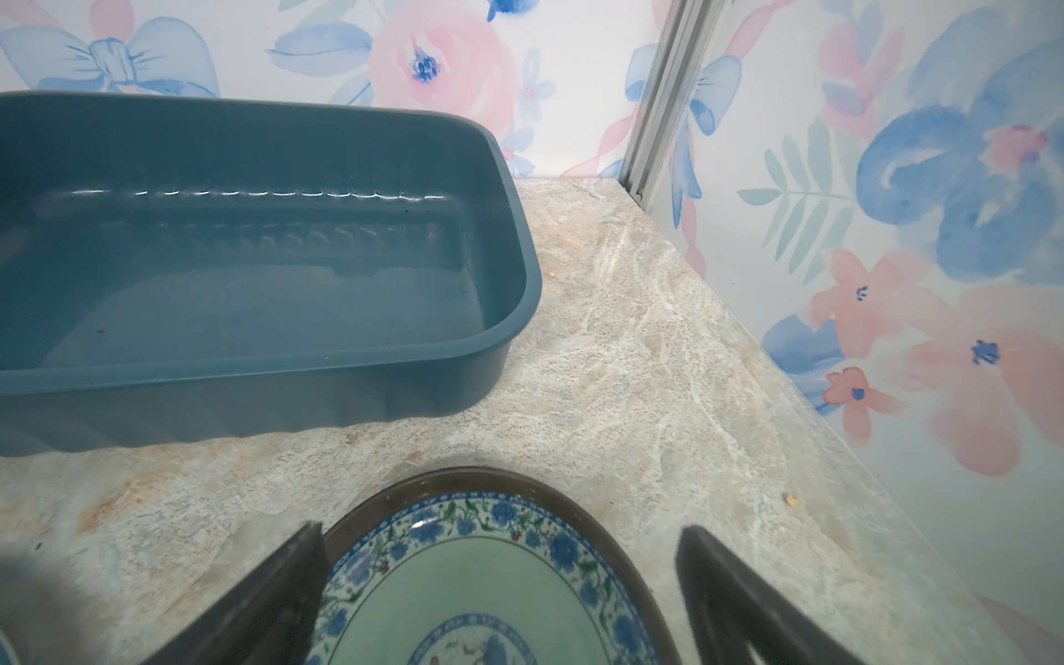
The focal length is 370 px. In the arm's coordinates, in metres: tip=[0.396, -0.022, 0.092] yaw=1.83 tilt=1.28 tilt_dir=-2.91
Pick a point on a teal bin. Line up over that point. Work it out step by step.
Teal bin: at (264, 266)
Where the gripper would land: (491, 621)
Error right in the image ≈ -0.172 m
Error up in the image ≈ 0.189 m
Image right, in the arm's axes = (cos(yaw), sin(yaw)) = (cos(1.83), sin(1.83)) = (-0.256, 0.967)
Image up, in the arm's axes = (-sin(yaw), cos(yaw)) = (-0.967, -0.256)
Move = error right · image right + error up · image up = -0.172 · (-0.256, 0.967) + 0.189 · (-0.967, -0.256) = (-0.139, -0.215) m
Goal = tip + move = (0.396, -0.022) + (-0.139, -0.215) = (0.257, -0.237) m
Length of the move = √((-0.139)² + (-0.215)²) = 0.256 m
Lined up already (within 0.02 m)? 0.256 ≥ 0.02, so no
